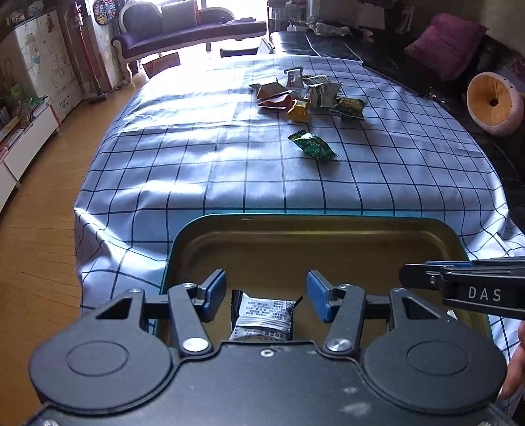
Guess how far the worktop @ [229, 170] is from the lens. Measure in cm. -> 27
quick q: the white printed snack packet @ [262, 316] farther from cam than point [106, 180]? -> No
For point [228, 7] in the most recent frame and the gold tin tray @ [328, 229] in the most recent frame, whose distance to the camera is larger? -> point [228, 7] in the most recent frame
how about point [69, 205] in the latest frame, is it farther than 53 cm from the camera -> Yes
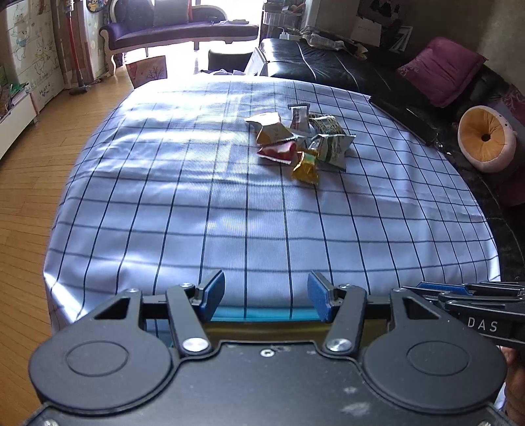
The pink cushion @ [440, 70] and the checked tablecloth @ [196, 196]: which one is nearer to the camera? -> checked tablecloth
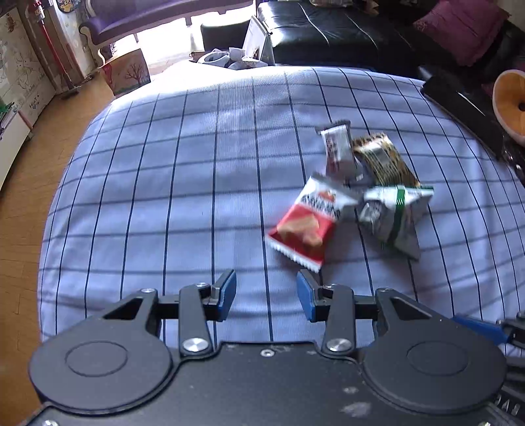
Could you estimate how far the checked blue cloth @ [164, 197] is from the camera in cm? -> 21
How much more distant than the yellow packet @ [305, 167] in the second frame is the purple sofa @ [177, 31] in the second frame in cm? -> 146
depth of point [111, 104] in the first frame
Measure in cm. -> 177
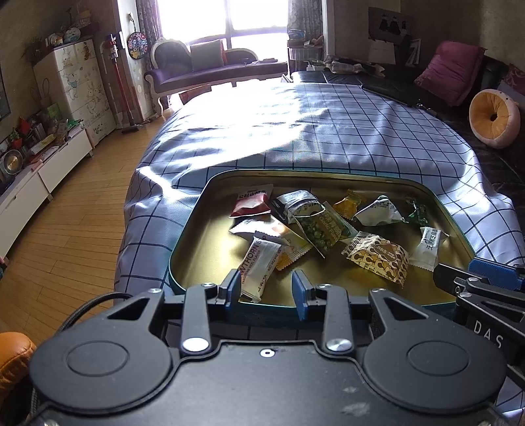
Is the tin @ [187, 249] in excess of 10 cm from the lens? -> Yes
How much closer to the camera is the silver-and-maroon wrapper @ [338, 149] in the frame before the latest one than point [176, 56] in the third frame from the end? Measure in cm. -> 206
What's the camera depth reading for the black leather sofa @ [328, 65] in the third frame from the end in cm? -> 130
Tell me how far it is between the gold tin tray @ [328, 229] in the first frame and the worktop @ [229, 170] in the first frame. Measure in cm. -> 13
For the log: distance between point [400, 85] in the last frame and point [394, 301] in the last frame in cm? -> 206
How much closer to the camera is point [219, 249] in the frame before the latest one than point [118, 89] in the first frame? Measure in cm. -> 180
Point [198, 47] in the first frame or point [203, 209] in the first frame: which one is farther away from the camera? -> point [198, 47] in the first frame
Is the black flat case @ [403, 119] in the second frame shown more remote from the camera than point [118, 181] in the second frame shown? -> Yes
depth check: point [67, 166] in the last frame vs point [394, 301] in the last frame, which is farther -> point [67, 166] in the last frame
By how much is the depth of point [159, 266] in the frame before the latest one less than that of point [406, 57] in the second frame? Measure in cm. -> 152
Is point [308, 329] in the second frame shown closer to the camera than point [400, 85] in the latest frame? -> Yes
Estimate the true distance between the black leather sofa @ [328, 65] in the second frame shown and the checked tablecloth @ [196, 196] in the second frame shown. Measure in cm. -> 145
